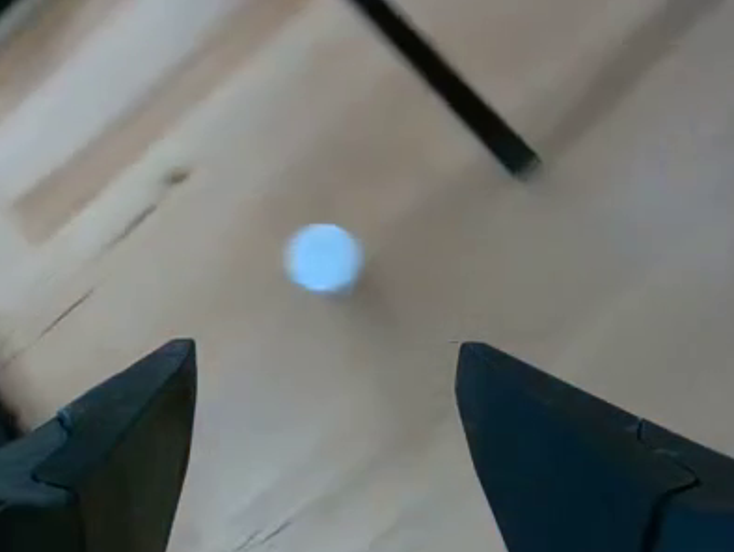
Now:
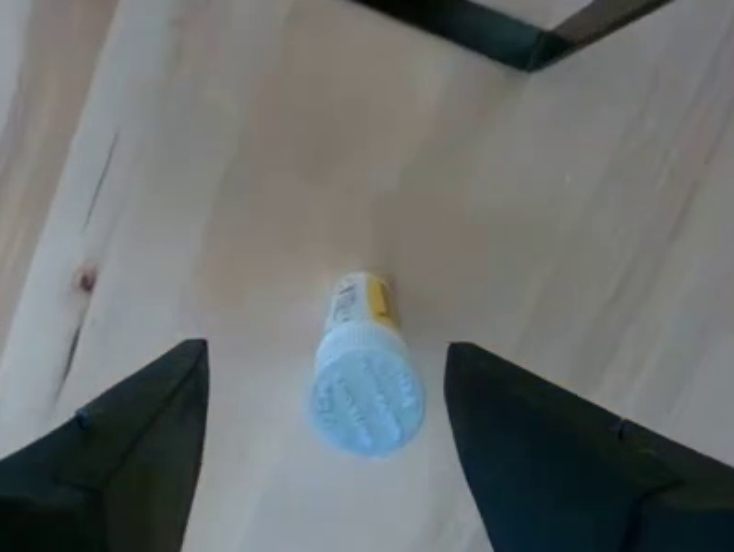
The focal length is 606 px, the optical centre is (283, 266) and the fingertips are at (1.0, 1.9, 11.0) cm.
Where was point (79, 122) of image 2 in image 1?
[223, 82]
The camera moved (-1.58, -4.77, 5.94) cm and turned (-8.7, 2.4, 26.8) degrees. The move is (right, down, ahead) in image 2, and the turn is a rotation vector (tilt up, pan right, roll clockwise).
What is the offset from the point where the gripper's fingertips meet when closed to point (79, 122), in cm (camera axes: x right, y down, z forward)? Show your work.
In image 1: (223, 82)
Lens distortion: small
Without the rotation = (223, 82) rotated by (8.7, -2.4, -26.8) degrees = (90, 35)
Shift in y = 35 - 122 = -87 px
Pixels from centre = 35 - 266 = -231 px
Depth = (focal length * move down - pixels from centre * move ahead) / shift = (606 * (-4.77) - (-231) * 5.94) / (-87) = (-2890.62 - (-1372.14)) / (-87) = -1518.48 / (-87) = 17.5 cm
Right of the camera = (x - centre x) * depth / focal length = (79 - 283) * 17.5 / 606 = -5.9 cm
Down from the camera = (y - centre y) * depth / focal length = (122 - 266) * 17.5 / 606 = -4.2 cm
From the fingertips = (right, down, depth) - fingertips = (-5.9, -4.2, 17.5) - (1.0, 1.9, 11.0) = (-6.9, -6.1, 6.5) cm
Between the fingers? no
